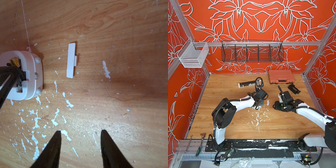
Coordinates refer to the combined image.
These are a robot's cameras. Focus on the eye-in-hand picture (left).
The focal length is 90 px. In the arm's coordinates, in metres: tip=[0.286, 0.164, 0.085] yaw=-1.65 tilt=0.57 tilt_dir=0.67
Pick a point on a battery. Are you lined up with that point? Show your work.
Battery: pixel (15, 62)
Going straight down, the gripper lands at: (99, 111)
Gap right in the image ≈ -0.144 m
Gap up in the image ≈ 0.080 m
Image right, in the arm's axes = (cos(yaw), sin(yaw)) = (cos(-1.65), sin(-1.65)) = (-0.079, -0.997)
Image up, in the arm's axes = (-sin(yaw), cos(yaw)) = (0.997, -0.079)
Move = gap right × image right + gap up × image up = -0.144 × (-0.079, -0.997) + 0.080 × (0.997, -0.079) = (0.091, 0.137) m
New position = tip + move = (0.286, 0.164) + (0.091, 0.137) = (0.377, 0.301) m
Distance to move = √(0.091² + 0.137²) = 0.164 m
Lined up (within 0.02 m)? 0.164 ≥ 0.02, so no
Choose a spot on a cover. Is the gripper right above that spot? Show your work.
Cover: pixel (71, 60)
Going straight down, the gripper lands at: (99, 111)
Gap right in the image ≈ -0.051 m
Gap up in the image ≈ 0.083 m
Image right, in the arm's axes = (cos(yaw), sin(yaw)) = (cos(-1.65), sin(-1.65)) = (-0.079, -0.997)
Image up, in the arm's axes = (-sin(yaw), cos(yaw)) = (0.997, -0.079)
Move = gap right × image right + gap up × image up = -0.051 × (-0.079, -0.997) + 0.083 × (0.997, -0.079) = (0.087, 0.044) m
New position = tip + move = (0.286, 0.164) + (0.087, 0.044) = (0.373, 0.208) m
Distance to move = √(0.087² + 0.044²) = 0.097 m
Lined up (within 0.02 m)? 0.097 ≥ 0.02, so no
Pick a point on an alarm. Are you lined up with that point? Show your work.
Alarm: pixel (31, 81)
Going straight down, the gripper lands at: (99, 111)
Gap right in the image ≈ -0.122 m
Gap up in the image ≈ 0.046 m
Image right, in the arm's axes = (cos(yaw), sin(yaw)) = (cos(-1.65), sin(-1.65)) = (-0.079, -0.997)
Image up, in the arm's axes = (-sin(yaw), cos(yaw)) = (0.997, -0.079)
Move = gap right × image right + gap up × image up = -0.122 × (-0.079, -0.997) + 0.046 × (0.997, -0.079) = (0.056, 0.118) m
New position = tip + move = (0.286, 0.164) + (0.056, 0.118) = (0.342, 0.282) m
Distance to move = √(0.056² + 0.118²) = 0.131 m
Lined up (within 0.02 m)? 0.131 ≥ 0.02, so no
